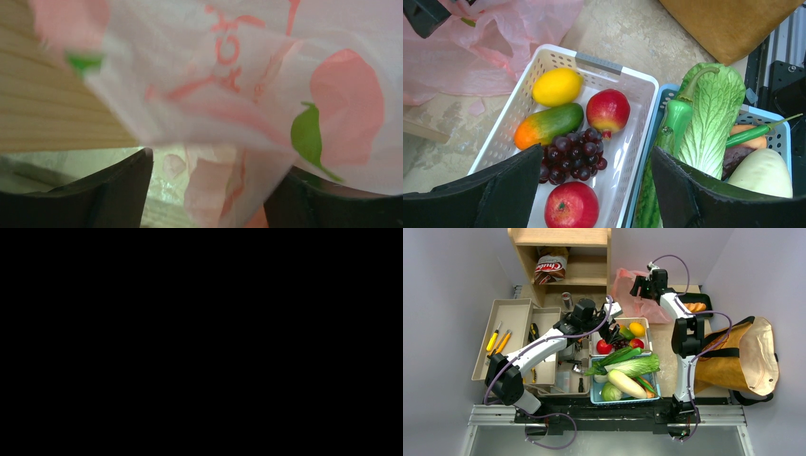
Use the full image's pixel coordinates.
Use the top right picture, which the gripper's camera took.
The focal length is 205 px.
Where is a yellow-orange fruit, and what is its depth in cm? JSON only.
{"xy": [556, 87], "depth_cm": 33.5}
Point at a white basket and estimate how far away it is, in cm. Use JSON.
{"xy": [597, 63], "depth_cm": 33.0}
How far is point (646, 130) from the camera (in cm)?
29.8
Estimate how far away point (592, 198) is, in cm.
28.6
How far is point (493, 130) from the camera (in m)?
0.285
